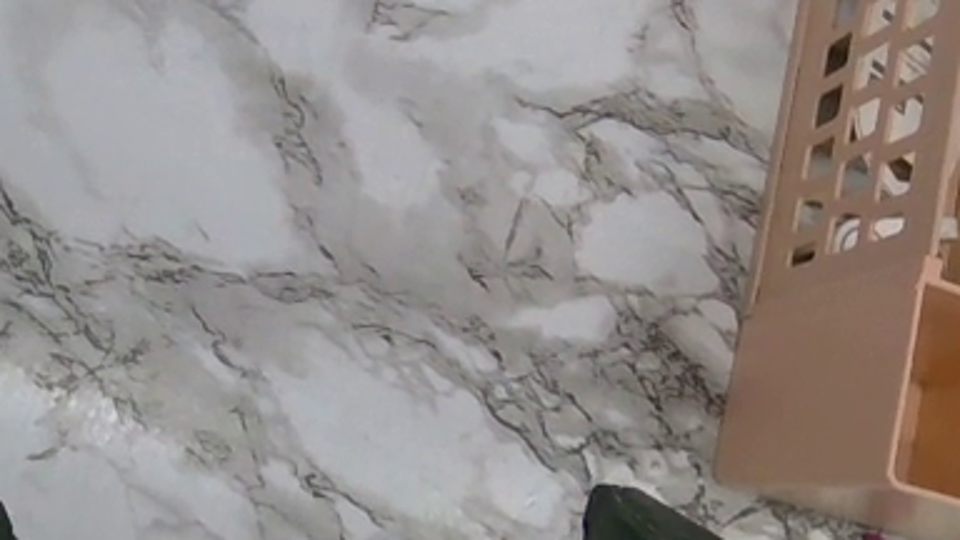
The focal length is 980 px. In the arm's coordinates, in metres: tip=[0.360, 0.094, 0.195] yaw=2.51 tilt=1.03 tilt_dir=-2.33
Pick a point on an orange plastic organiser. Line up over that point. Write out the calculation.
Orange plastic organiser: at (931, 386)
Going straight down, the gripper lands at: (208, 519)
Offset right in the picture ≈ 0.276 m
Offset up in the picture ≈ 0.050 m
Picture right, in the arm's axes = (cos(yaw), sin(yaw)) = (cos(2.51), sin(2.51)) = (-0.807, 0.590)
Picture up, in the arm's axes = (-sin(yaw), cos(yaw)) = (-0.590, -0.807)
Move = offset right × picture right + offset up × picture up = 0.276 × (-0.807, 0.590) + 0.050 × (-0.590, -0.807) = (-0.252, 0.122) m
Target = tip + move = (0.360, 0.094) + (-0.252, 0.122) = (0.108, 0.216) m
Length of the move = √((-0.252)² + 0.122²) = 0.280 m
Lined up before moving (within 0.02 m)? 0.280 ≥ 0.02, so no
